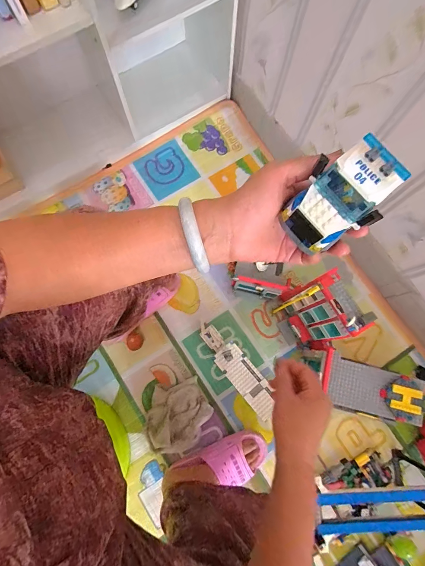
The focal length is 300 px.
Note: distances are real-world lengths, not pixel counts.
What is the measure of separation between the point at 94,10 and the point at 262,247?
1.886 feet

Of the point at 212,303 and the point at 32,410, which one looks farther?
the point at 212,303

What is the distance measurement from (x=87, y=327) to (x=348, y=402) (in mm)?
560

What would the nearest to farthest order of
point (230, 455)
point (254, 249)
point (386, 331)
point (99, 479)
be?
1. point (254, 249)
2. point (99, 479)
3. point (230, 455)
4. point (386, 331)

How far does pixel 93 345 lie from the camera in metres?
0.413

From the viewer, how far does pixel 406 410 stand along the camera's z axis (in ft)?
2.040

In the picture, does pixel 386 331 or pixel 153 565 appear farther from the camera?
pixel 386 331

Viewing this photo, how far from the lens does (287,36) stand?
2.002 feet

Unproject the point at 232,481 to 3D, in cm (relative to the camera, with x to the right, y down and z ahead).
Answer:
(4.3, 42.8, 64.5)

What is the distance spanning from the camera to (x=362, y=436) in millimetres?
719

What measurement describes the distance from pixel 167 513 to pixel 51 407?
0.407 metres

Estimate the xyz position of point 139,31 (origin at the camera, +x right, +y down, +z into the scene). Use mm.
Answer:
(-142, -492, 585)

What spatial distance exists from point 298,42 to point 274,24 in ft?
0.212

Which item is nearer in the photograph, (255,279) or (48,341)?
(48,341)

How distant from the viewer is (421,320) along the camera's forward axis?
2.384 ft

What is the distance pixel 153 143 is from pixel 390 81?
1.952 ft

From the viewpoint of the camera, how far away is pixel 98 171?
0.852 meters

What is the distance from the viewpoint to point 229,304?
784 mm

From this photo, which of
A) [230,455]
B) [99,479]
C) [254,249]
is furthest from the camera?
[230,455]

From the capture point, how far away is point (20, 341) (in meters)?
0.345

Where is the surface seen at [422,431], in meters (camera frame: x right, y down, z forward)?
(0.479, 0.338, 0.683)

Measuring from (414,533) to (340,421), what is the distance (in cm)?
30.1

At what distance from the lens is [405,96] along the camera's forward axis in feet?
1.548
